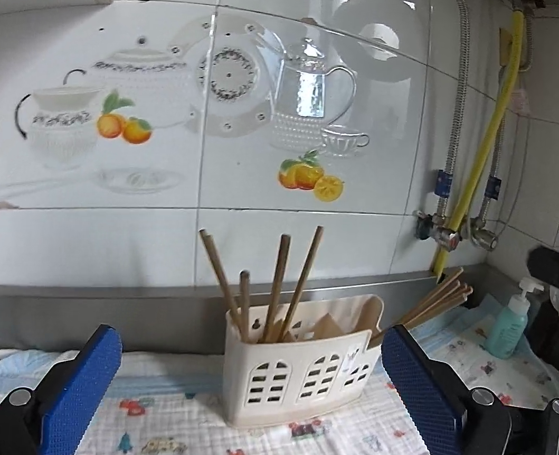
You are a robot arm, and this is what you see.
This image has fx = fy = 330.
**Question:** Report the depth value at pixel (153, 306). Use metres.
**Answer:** roughly 0.387 m

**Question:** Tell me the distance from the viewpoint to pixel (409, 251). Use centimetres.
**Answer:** roughly 55.2 cm

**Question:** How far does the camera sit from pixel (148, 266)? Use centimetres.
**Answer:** roughly 39.4 cm

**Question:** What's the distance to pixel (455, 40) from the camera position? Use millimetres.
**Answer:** roughly 443 mm

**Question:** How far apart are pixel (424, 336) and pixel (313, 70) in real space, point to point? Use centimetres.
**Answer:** roughly 50.7 cm

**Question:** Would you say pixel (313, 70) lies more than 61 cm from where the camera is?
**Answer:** no

